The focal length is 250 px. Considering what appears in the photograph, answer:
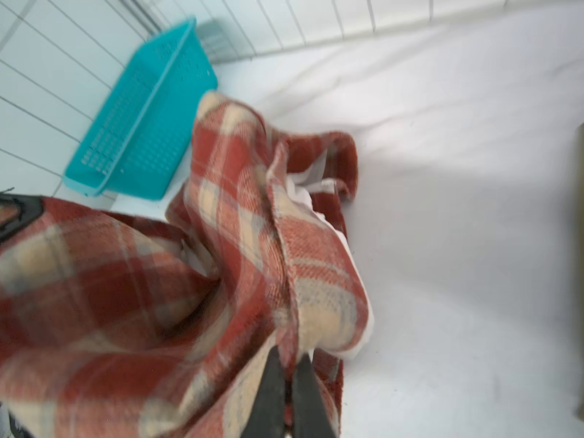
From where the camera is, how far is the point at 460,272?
0.200 m

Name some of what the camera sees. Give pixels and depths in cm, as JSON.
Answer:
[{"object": "teal perforated basket", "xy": [145, 125], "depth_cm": 39.8}]

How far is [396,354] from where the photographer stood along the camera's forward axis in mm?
202

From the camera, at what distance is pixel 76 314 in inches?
7.35

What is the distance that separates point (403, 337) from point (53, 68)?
28.93 inches

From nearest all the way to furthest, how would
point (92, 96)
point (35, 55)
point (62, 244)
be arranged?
point (62, 244) → point (35, 55) → point (92, 96)

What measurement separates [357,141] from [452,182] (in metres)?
0.111

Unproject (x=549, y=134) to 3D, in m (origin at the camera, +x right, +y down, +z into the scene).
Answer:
(0.212, -0.065, 0.204)

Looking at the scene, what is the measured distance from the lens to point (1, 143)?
44.7 centimetres

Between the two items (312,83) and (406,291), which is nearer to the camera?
(406,291)

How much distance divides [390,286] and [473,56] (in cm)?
24.6

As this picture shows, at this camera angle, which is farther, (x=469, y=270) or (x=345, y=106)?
(x=345, y=106)

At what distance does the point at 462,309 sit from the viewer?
0.191 m

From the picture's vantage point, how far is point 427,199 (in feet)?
0.763

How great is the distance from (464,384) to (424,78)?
283 mm

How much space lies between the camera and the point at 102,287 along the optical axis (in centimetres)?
20.0

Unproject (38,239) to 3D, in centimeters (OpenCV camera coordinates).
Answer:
(-19.2, 1.5, 18.1)

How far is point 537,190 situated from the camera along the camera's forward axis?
19.5cm
